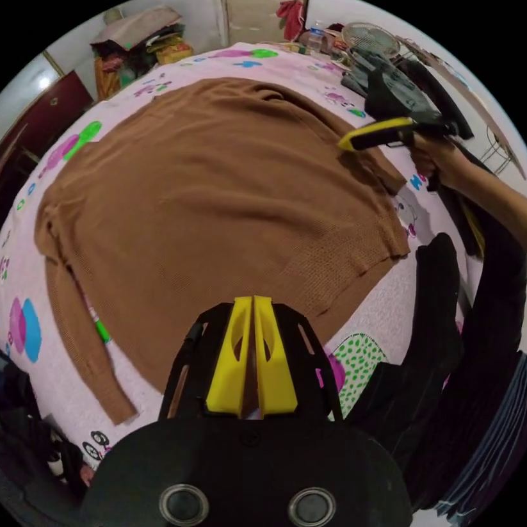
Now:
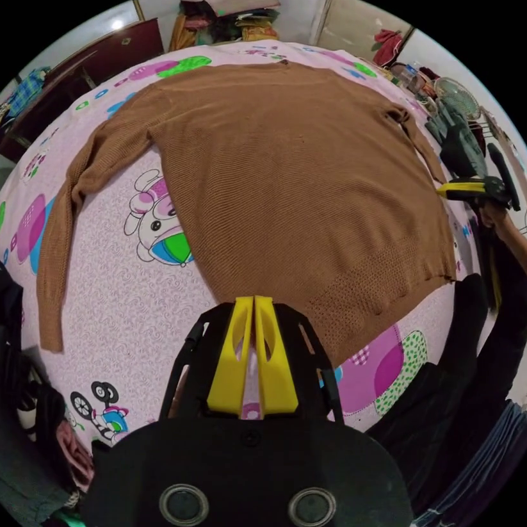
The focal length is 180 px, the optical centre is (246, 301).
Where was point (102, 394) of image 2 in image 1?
[99, 440]
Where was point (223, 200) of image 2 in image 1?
[115, 288]
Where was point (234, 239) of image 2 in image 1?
[129, 319]
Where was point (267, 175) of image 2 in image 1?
[140, 251]
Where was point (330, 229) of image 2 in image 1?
[202, 280]
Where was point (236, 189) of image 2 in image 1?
[121, 275]
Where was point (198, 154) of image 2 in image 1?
[92, 251]
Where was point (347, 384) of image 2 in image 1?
hidden
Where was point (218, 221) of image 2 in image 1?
[116, 307]
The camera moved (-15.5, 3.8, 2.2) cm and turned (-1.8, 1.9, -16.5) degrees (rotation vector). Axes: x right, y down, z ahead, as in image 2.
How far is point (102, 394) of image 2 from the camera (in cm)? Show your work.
Same point in image 1: (99, 440)
Lens distortion: too large to triangulate
Estimated depth ≈ 19.5 cm
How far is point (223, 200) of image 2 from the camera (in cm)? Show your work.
Same point in image 1: (115, 288)
Lens distortion: too large to triangulate
Estimated depth ≈ 18.9 cm
